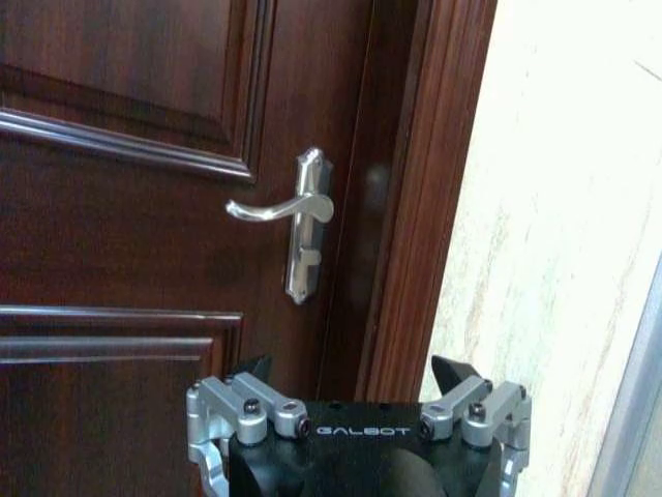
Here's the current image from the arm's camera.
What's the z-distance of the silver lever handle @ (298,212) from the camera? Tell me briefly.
Approximately 371 mm.
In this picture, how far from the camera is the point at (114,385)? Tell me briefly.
386 mm from the camera.
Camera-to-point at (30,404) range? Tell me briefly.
The point at (30,404) sits about 358 mm away.
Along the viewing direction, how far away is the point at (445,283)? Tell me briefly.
Approximately 406 mm.
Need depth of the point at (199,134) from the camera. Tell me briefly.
Maybe 367 mm.
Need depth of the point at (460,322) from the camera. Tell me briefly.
I'd say 428 mm.
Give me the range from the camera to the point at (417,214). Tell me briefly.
I'd estimate 355 mm.
